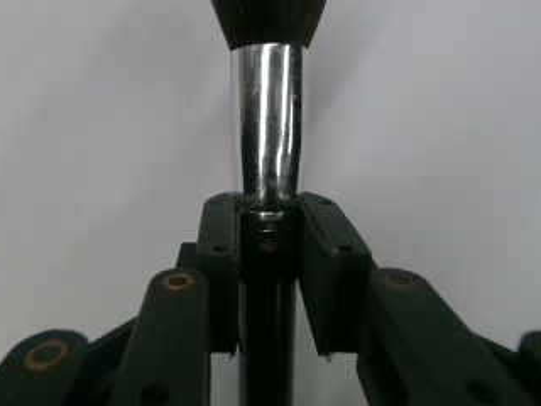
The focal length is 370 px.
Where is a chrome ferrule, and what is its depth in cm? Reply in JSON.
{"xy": [267, 63], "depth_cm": 7.4}
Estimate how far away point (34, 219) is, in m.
0.145
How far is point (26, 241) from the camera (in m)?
0.144
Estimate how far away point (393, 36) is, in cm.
14.1
